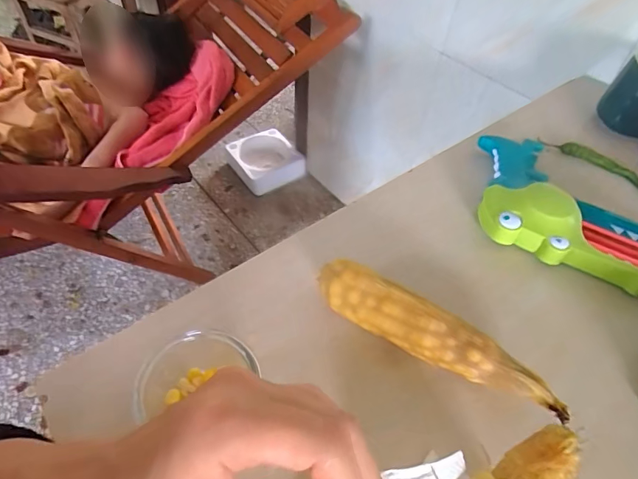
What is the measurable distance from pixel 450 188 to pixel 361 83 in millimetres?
695

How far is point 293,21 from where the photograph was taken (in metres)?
0.996

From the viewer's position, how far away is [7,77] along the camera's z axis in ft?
2.891

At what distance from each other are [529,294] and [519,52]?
518 millimetres

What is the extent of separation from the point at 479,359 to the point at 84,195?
0.713 m

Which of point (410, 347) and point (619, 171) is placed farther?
point (619, 171)

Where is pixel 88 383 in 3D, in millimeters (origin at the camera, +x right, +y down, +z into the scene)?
(-175, 109, 323)

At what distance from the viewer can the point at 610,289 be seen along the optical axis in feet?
1.313

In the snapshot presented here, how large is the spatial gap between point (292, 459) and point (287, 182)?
50.71 inches

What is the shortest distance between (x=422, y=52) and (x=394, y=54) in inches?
2.99

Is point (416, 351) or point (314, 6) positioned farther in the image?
point (314, 6)

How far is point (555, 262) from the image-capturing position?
1.323ft

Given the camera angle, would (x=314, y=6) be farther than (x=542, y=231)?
Yes

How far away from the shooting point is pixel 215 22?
3.527ft

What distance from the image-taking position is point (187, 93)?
1001 mm

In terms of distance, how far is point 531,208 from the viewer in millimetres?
408

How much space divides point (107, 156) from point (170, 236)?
1.082 ft

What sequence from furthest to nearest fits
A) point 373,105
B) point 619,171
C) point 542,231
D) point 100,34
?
point 100,34 > point 373,105 > point 619,171 > point 542,231

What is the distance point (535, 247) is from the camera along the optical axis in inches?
16.11

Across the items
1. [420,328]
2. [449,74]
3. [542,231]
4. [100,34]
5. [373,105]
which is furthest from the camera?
[100,34]

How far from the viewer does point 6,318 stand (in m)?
1.048

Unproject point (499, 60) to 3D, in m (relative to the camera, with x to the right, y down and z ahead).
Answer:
(0.323, -0.320, 0.753)

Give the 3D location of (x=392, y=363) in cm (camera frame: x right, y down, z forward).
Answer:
(5.9, 9.9, 34.1)
